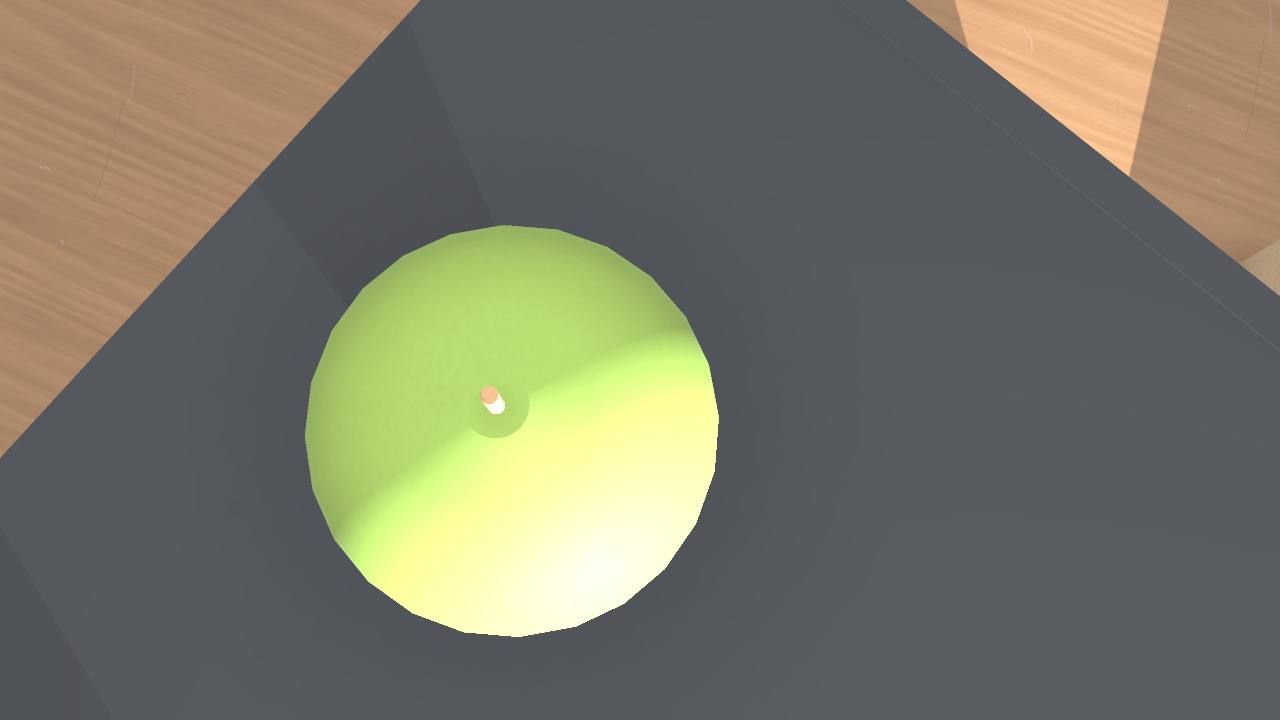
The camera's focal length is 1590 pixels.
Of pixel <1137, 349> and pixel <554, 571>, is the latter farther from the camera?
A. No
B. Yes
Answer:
A. No
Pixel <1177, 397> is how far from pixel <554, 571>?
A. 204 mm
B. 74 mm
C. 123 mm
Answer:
C. 123 mm
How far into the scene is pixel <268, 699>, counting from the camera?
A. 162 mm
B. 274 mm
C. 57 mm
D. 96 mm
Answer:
B. 274 mm
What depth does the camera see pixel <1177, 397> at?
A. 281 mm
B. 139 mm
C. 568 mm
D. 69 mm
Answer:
A. 281 mm
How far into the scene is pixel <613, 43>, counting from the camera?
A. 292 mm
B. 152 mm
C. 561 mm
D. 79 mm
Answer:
A. 292 mm
